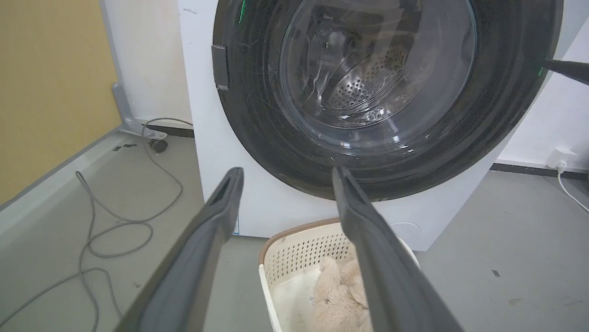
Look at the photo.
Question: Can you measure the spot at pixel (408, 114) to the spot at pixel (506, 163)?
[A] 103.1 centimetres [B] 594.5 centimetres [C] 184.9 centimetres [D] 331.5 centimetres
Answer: A

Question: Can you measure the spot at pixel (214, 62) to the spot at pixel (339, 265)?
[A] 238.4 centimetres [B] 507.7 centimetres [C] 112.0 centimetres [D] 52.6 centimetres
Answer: D

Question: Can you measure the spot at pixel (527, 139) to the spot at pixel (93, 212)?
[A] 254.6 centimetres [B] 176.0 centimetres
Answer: B

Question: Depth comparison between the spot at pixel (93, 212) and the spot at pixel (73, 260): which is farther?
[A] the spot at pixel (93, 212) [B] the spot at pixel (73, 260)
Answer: A

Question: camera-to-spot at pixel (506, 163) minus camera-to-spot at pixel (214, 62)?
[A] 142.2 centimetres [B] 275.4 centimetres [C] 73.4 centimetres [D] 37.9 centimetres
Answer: C

